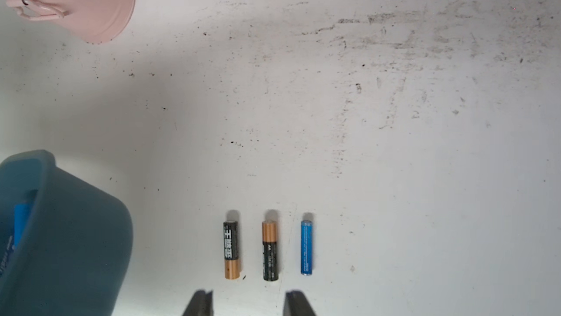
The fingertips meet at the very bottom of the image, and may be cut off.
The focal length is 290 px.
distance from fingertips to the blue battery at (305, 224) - 176 mm
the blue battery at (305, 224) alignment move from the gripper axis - 56 mm to the right / 91 mm down
